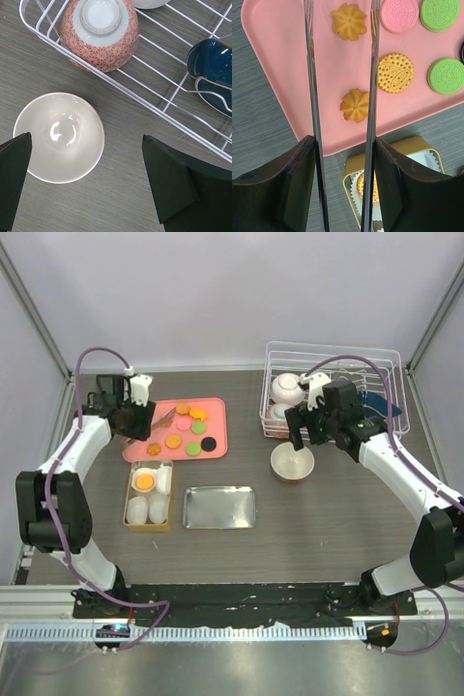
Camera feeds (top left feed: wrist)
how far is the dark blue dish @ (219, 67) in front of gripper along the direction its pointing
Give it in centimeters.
7.8 centimeters.

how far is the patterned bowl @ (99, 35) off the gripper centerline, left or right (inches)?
0.6 inches to the right.

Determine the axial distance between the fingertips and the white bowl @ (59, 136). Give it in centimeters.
8.2 centimeters.

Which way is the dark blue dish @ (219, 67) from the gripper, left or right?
Right.

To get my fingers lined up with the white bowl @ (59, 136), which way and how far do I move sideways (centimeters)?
4.5 centimeters to the left.

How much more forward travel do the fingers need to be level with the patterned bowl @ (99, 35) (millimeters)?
141 millimeters.

